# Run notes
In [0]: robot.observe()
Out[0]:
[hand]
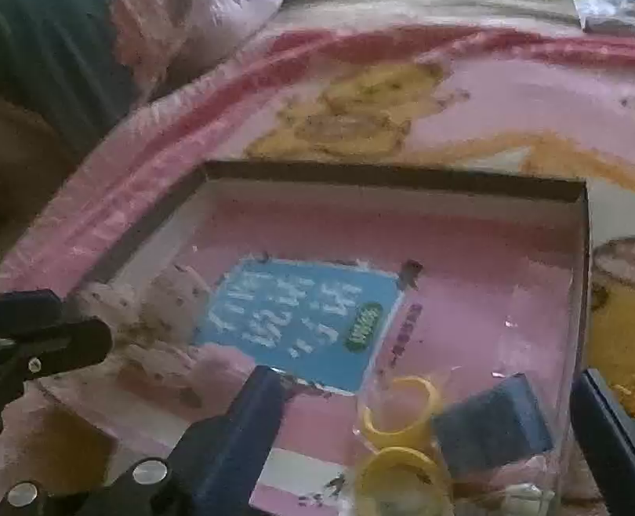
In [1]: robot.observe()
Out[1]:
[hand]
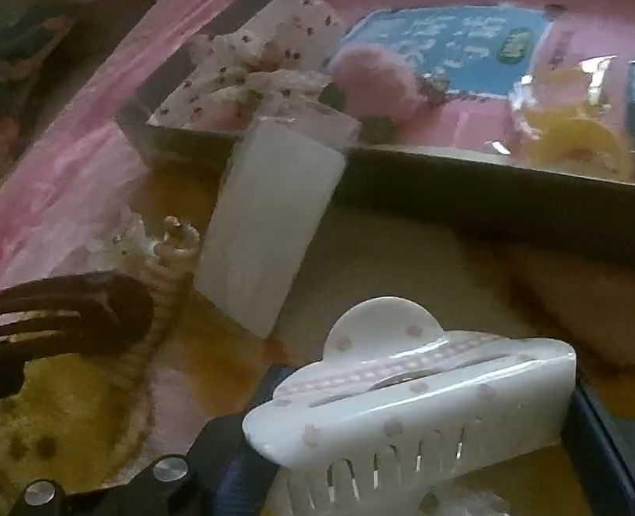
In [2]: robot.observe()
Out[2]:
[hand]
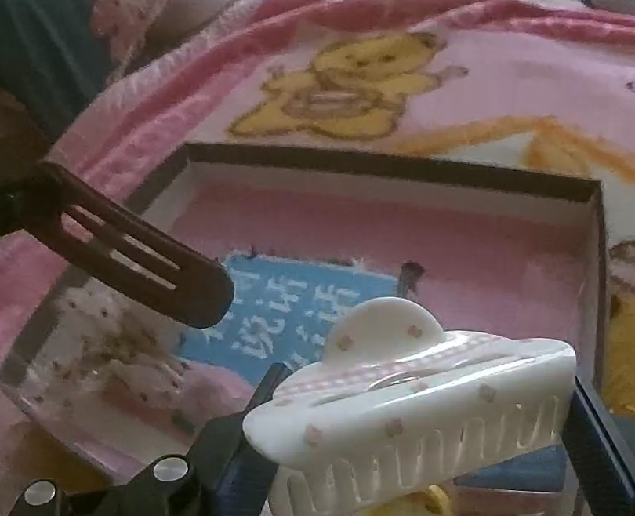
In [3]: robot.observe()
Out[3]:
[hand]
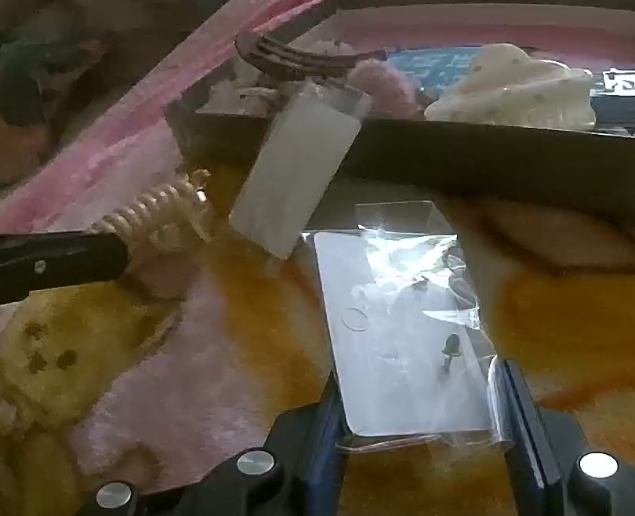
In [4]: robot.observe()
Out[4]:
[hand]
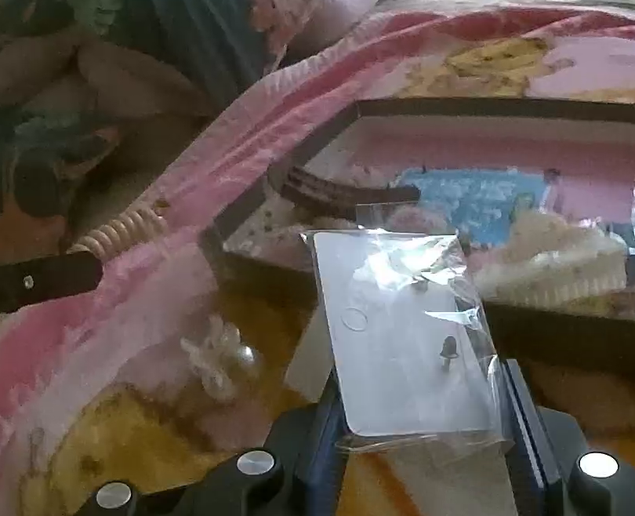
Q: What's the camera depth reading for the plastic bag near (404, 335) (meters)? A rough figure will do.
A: 0.11 m, roughly.
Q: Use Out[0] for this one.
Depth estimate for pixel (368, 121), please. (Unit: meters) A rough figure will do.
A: It's roughly 0.45 m from the lens.
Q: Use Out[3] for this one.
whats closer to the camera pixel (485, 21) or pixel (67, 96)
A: It's pixel (485, 21).
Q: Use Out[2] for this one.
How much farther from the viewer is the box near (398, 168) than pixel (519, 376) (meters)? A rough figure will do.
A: 0.20 m, approximately.
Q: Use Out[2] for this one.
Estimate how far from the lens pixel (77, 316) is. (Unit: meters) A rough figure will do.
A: I'd estimate 0.25 m.
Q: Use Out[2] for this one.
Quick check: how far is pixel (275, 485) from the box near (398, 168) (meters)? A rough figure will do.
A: Close to 0.23 m.
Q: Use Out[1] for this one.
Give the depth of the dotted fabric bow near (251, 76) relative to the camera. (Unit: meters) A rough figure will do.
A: Depth: 0.23 m.
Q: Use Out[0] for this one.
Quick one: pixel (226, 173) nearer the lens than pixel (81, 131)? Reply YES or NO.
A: YES.
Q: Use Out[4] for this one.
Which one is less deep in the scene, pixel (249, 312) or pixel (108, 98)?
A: Pixel (249, 312) is nearer.
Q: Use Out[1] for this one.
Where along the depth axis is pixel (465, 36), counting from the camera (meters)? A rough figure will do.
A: Looks like 0.23 m.
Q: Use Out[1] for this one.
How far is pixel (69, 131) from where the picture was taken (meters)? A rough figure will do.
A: Roughly 0.39 m from the viewpoint.
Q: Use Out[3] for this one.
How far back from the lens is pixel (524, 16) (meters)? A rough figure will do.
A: Close to 0.32 m.
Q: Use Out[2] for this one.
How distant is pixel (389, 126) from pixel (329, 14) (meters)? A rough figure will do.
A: The distance is about 0.26 m.
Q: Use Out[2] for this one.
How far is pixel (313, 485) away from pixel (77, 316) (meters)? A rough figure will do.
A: My estimate is 0.22 m.
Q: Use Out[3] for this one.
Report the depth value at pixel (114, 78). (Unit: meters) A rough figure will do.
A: About 0.63 m from the camera.
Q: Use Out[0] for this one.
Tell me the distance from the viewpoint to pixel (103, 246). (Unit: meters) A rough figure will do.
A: It's about 0.41 m away.
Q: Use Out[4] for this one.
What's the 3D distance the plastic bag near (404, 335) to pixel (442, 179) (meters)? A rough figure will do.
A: It's about 0.26 m.
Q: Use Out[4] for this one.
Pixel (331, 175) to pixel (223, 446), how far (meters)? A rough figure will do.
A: It's about 0.26 m.
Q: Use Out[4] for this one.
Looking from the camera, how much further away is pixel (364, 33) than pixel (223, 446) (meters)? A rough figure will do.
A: 0.47 m.
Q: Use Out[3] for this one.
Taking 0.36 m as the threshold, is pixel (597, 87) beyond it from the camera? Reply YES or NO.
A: NO.
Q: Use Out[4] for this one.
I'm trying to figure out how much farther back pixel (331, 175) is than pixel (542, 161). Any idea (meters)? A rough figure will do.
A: 0.09 m, approximately.
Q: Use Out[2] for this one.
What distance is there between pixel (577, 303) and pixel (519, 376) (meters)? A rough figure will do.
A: Just about 0.16 m.
